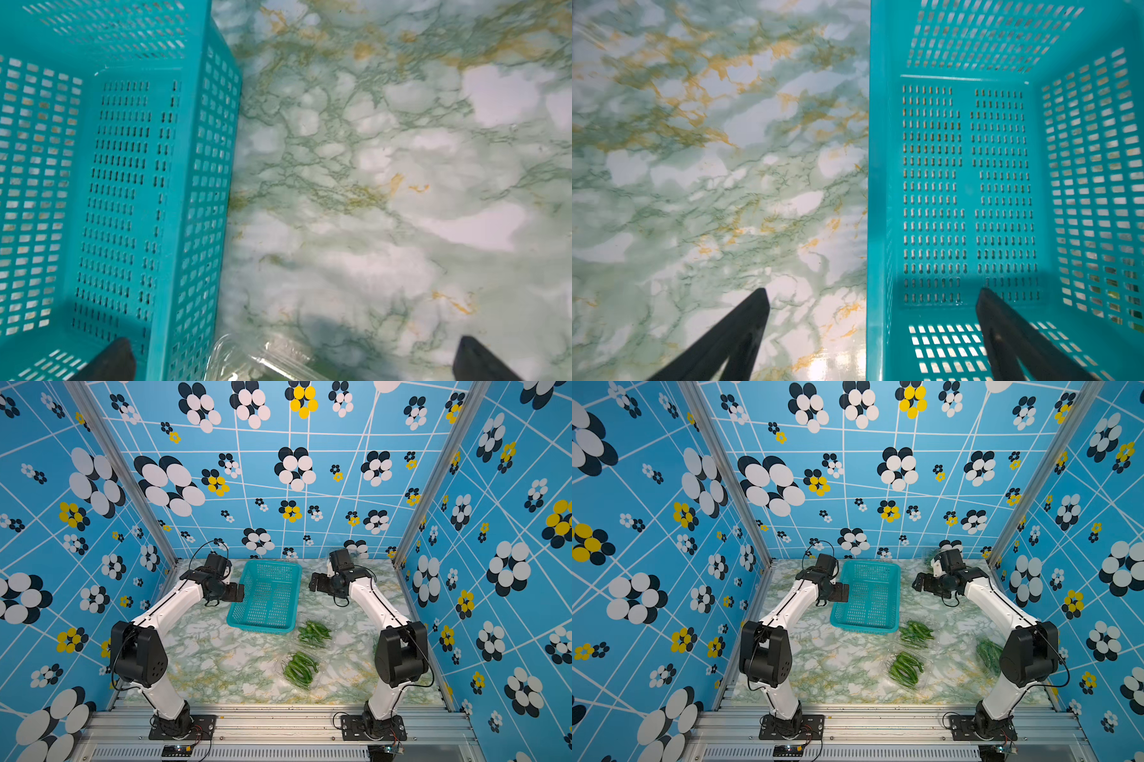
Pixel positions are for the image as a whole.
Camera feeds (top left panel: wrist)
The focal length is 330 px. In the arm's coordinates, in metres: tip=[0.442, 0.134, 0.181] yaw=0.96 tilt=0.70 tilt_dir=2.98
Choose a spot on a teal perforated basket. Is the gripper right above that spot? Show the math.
Teal perforated basket: pixel (183, 165)
Where the gripper would land: (360, 276)
Offset right in the picture ≈ -0.091 m
Offset up in the picture ≈ 0.068 m
Picture right, in the arm's axes = (cos(yaw), sin(yaw)) = (cos(0.96), sin(0.96)) = (0.574, 0.819)
Picture up, in the arm's axes = (-sin(yaw), cos(yaw)) = (-0.819, 0.574)
Move = offset right × picture right + offset up × picture up = -0.091 × (0.574, 0.819) + 0.068 × (-0.819, 0.574) = (-0.108, -0.035) m
Target = tip + move = (0.442, 0.134) + (-0.108, -0.035) = (0.334, 0.099) m
Length of the move = √((-0.108)² + (-0.035)²) = 0.114 m
Lined up (within 0.02 m)? 0.114 ≥ 0.02, so no
